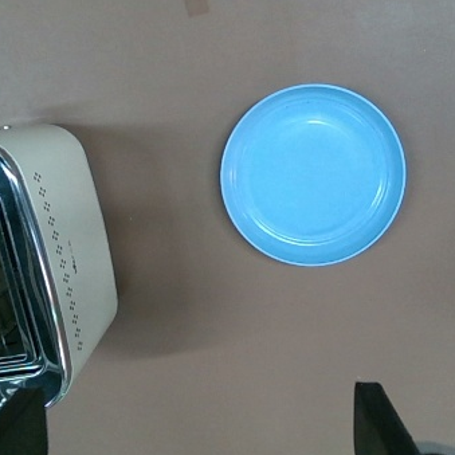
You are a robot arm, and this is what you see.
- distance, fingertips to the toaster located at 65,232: 34.3 cm
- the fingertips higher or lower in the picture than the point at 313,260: lower
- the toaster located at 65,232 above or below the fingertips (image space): above
